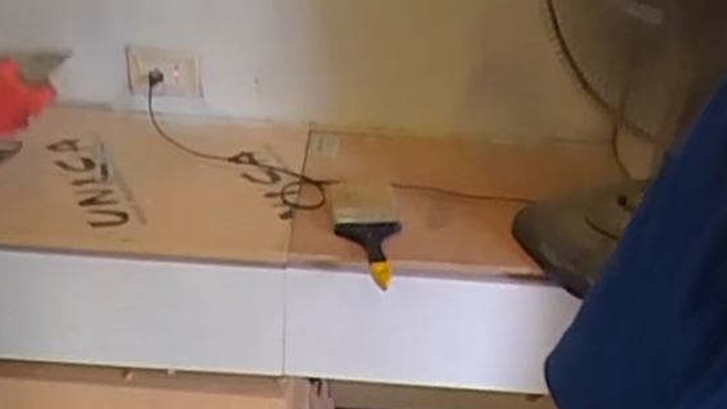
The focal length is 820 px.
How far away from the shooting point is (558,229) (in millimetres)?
1156

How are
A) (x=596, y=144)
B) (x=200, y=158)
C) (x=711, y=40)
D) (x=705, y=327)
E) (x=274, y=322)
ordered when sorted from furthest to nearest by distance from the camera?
(x=596, y=144), (x=200, y=158), (x=274, y=322), (x=711, y=40), (x=705, y=327)

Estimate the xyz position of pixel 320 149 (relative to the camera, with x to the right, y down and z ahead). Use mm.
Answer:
(-74, -96, 1432)

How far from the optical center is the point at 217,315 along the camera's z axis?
1.233m

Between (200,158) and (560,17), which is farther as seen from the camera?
(200,158)

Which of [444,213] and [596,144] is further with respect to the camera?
[596,144]

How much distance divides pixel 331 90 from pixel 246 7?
11.56 inches

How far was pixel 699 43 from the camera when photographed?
100.8 cm

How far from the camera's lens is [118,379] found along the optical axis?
1316 millimetres

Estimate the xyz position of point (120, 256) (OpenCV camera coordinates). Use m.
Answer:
(-0.347, 0.075, 1.178)

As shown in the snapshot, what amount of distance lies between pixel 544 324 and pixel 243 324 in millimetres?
446

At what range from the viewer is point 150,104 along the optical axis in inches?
57.78

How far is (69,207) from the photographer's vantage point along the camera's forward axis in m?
1.231

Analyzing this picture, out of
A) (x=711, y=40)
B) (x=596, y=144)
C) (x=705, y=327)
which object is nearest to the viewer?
(x=705, y=327)

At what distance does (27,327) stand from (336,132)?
59.7cm

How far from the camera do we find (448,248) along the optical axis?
117.6 centimetres

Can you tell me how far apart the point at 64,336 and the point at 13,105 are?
0.395 meters

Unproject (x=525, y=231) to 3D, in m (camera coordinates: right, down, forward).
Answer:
(0.231, 0.039, 1.173)

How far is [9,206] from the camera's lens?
120.5 cm

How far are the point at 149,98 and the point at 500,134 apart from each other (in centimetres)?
62.9

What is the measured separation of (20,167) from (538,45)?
88.4 cm

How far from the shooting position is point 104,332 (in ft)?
4.147

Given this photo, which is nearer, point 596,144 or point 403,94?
point 403,94
